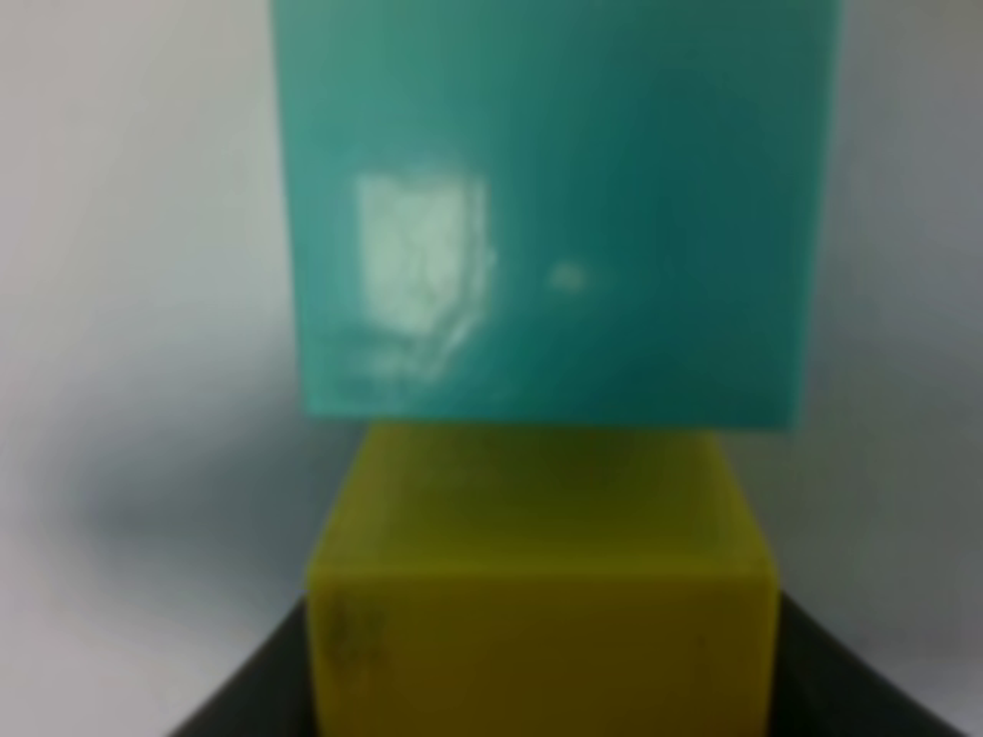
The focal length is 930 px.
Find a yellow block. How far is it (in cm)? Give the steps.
Location: (516, 582)
Endpoints: (309, 580), (776, 580)
Apparent size = 776 - 309 = 467 px
True size: about 4.2 cm
Distance from the camera = focal length * true size / apparent size = 930 * 4.2 / 467 = 8.4 cm
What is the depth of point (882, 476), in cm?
11.4
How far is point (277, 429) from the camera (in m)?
0.12
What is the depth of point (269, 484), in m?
0.12
